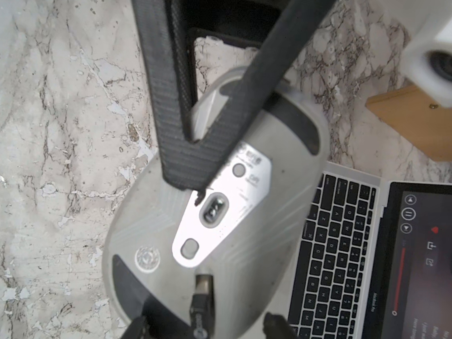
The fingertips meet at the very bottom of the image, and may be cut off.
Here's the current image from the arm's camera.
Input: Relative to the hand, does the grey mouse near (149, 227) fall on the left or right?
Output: left
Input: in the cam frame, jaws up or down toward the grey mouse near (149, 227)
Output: up
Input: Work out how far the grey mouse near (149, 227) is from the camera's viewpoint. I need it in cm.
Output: 9
